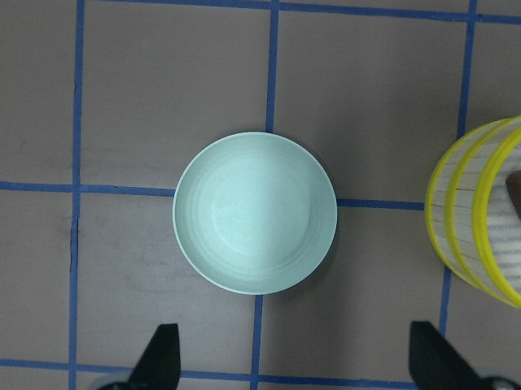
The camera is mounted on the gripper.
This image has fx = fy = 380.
### Planning a pinch grasp on the empty light green plate @ (255, 210): how wide is it?
20 cm

### camera to the empty light green plate @ (255, 210) distance pls
48 cm

